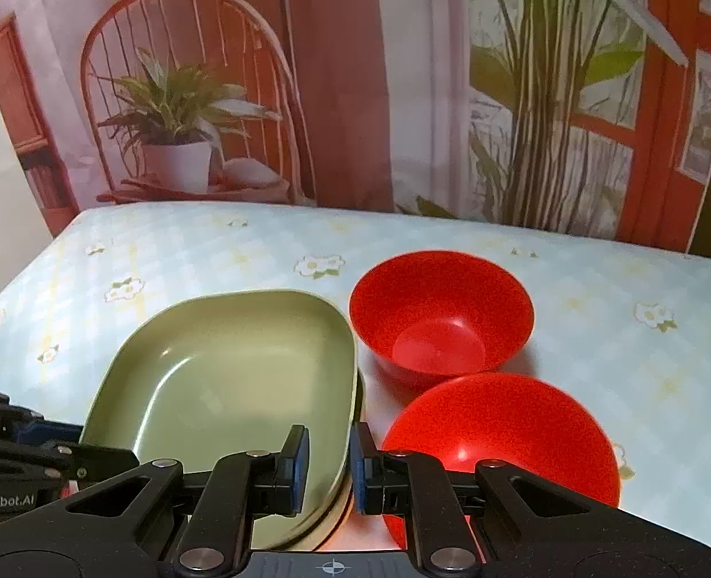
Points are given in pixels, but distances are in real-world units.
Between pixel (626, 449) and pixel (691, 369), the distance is one hundred thirteen millimetres.
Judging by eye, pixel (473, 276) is three hundred three millimetres from the camera.
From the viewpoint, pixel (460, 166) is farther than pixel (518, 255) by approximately ninety-six millimetres.
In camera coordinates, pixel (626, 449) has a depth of two hundred twenty-one millimetres.
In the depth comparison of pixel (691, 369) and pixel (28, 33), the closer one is pixel (691, 369).
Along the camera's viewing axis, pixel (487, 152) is four hundred sixty-three millimetres out.
